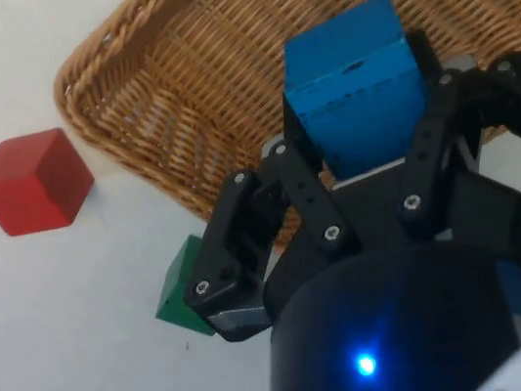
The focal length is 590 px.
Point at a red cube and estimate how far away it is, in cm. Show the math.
Location: (34, 181)
Edges: (23, 136), (45, 230)
Apparent size = √((45 − 23)² + (230 − 136)²) = 97 px
Actual size ≈ 6.8 cm
Distance from the camera = focal length × actual size / apparent size = 590 × 6.8 / 97 = 41.4 cm
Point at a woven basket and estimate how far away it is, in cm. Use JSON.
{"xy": [171, 88], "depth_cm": 37.2}
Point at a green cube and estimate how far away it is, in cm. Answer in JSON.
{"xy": [174, 312], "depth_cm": 45.7}
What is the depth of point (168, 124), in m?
0.368
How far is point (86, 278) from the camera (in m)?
0.515
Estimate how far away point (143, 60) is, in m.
0.360
